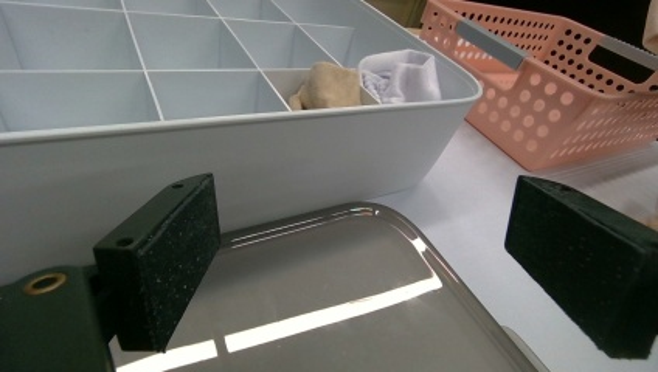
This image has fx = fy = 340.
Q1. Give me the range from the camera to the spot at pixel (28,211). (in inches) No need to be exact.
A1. 4 in

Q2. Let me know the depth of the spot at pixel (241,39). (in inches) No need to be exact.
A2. 10 in

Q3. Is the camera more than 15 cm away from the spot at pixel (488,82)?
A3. yep

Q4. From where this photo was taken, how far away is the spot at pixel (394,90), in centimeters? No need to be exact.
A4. 23 cm

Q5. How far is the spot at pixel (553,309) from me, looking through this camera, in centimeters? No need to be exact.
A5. 20 cm

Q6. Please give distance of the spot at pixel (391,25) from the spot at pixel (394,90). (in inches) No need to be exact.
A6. 3 in

